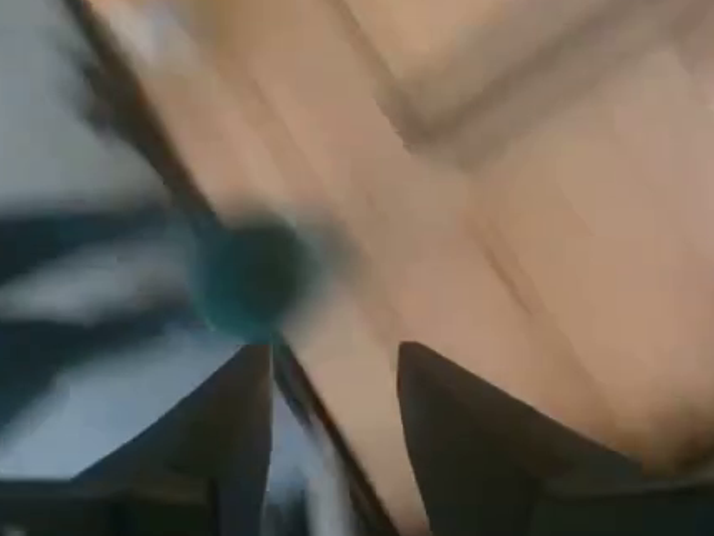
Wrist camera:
Tell me whether the spot at pixel [706, 2] is closer to the camera than the spot at pixel [142, 30].
Yes
How far does the camera sit from the spot at pixel [548, 198]? Give it in millimeters. Leave out the unit.
374
how far is it the spot at pixel [84, 87] to the spot at pixel [466, 22]
Give it in millimeters. Leave out the unit.
302
